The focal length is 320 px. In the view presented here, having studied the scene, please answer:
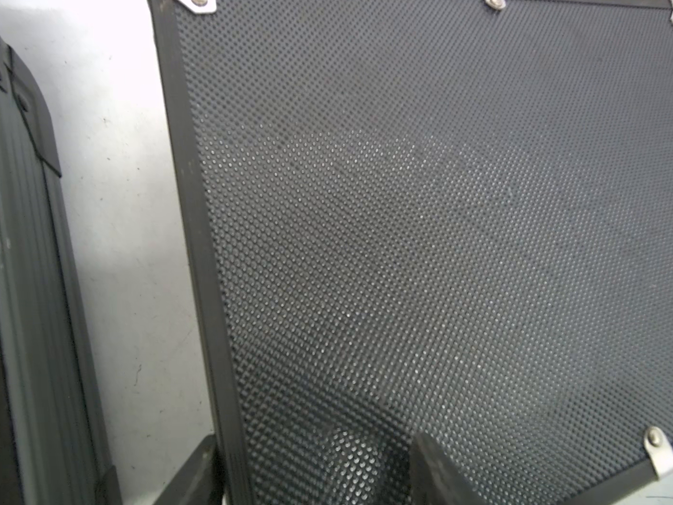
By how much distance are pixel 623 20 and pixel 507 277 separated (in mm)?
147

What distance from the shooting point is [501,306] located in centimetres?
11.1

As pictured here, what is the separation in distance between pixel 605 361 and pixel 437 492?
8.5 centimetres

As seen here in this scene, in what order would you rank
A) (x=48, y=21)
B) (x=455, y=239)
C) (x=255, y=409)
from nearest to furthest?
(x=255, y=409)
(x=455, y=239)
(x=48, y=21)

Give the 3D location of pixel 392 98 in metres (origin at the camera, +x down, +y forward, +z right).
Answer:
(-0.049, 0.115, 0.018)

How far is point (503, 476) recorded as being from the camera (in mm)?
97

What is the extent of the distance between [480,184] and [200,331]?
10.3 cm

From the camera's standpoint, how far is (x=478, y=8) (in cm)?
13.9

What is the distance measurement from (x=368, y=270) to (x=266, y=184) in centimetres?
3.9

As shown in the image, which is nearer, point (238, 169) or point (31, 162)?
point (238, 169)

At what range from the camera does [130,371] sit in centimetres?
13.6

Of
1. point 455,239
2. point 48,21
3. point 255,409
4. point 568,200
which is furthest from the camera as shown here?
point 48,21

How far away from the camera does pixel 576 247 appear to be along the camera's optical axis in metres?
0.127

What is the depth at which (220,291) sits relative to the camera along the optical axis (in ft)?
0.271

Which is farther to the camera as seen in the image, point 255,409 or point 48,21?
point 48,21

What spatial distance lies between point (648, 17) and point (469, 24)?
112 millimetres

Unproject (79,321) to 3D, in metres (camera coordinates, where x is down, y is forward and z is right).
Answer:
(0.027, 0.123, -0.107)

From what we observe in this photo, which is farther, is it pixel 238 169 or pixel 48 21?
pixel 48 21

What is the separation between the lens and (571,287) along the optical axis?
12.2 centimetres

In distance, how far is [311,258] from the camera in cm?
9.4

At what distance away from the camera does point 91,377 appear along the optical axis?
0.394 feet

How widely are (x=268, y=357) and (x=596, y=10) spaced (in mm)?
206

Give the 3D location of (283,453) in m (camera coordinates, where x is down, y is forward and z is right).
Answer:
(0.048, 0.079, -0.014)
